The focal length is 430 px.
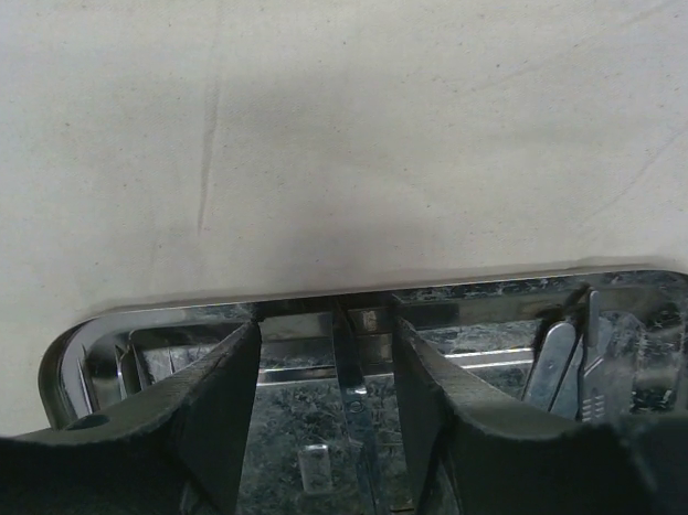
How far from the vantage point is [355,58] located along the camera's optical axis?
130mm

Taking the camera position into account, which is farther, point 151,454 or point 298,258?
point 298,258

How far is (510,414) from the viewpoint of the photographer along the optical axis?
73mm

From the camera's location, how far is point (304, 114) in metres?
0.134

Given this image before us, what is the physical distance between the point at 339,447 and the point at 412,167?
115mm

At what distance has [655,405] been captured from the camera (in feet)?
0.546

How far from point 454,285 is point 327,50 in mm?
86

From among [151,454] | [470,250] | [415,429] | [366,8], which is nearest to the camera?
[151,454]

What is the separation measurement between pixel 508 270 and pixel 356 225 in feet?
0.184

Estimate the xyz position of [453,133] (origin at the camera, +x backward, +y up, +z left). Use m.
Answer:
(-0.136, 0.039, -0.035)

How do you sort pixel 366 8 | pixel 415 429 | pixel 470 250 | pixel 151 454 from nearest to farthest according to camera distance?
pixel 151 454
pixel 415 429
pixel 366 8
pixel 470 250

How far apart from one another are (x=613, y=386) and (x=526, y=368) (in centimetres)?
3.7

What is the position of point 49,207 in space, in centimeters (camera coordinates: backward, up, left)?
(-14.2, 1.6, 9.7)

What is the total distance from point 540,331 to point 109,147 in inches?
6.36

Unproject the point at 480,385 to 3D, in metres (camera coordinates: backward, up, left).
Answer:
(-0.091, -0.027, -0.029)

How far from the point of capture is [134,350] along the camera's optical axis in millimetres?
159

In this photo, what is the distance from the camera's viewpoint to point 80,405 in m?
0.166

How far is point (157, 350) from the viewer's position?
0.159m

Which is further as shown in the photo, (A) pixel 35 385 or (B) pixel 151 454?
(A) pixel 35 385

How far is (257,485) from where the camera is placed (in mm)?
180

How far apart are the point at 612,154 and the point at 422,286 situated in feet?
0.248

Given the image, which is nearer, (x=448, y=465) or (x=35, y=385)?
(x=448, y=465)

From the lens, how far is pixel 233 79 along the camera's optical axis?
13.1 centimetres
